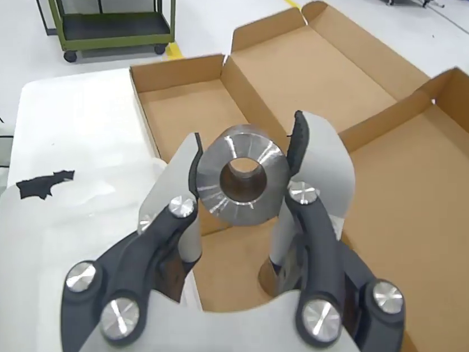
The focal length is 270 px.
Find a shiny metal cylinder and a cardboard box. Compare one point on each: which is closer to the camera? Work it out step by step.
Shiny metal cylinder: pixel (240, 194), depth ≈ 11.0 cm
Cardboard box: pixel (467, 210), depth ≈ 29.0 cm
Comparison: 11.0 < 29.0
Closer to the camera: shiny metal cylinder
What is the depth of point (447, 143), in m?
0.327
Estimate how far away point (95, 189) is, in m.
0.424
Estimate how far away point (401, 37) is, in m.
2.476
